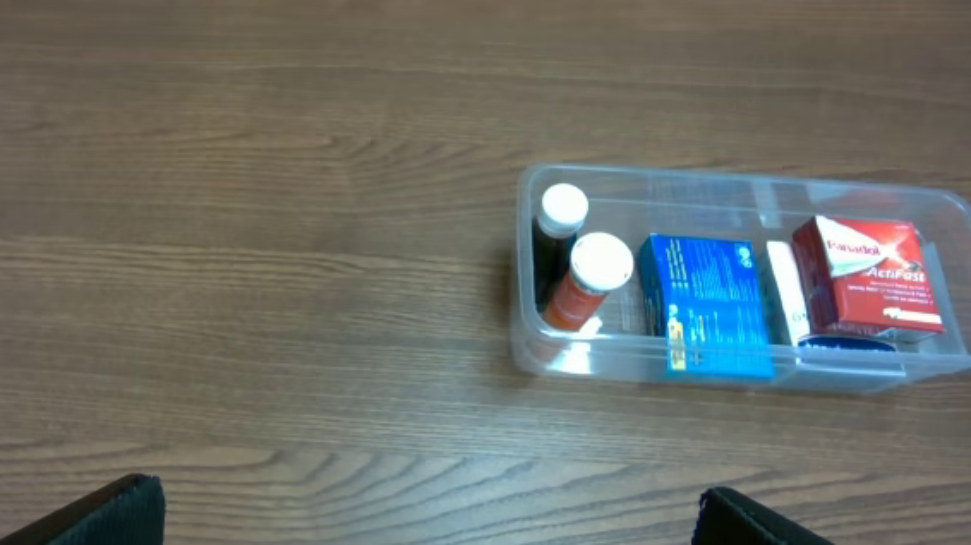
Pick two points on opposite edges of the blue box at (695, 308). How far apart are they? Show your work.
True size ≈ 8.3 cm
Opposite edges: (646, 316), (760, 299)
Size in the image = sqrt((760 - 646)^2 + (316 - 299)^2) = 115 px
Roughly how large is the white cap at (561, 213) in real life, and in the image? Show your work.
True size ≈ 3.3 cm
Opposite edges: (554, 237), (571, 186)
Size in the image = sqrt((571 - 554)^2 + (237 - 186)^2) = 54 px
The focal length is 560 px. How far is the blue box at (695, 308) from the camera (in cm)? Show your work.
Depth = focal length * true size / size in the image = 560 * 8.3 / 115 = 40.4 cm
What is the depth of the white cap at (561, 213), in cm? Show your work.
Depth = focal length * true size / size in the image = 560 * 3.3 / 54 = 34.2 cm
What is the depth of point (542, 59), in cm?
55.9
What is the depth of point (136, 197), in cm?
47.0
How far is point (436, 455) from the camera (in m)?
0.396
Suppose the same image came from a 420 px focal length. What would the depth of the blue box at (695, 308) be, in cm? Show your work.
Depth = focal length * true size / size in the image = 420 * 8.3 / 115 = 30.3 cm
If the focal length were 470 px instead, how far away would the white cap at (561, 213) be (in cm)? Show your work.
Depth = focal length * true size / size in the image = 470 * 3.3 / 54 = 28.7 cm
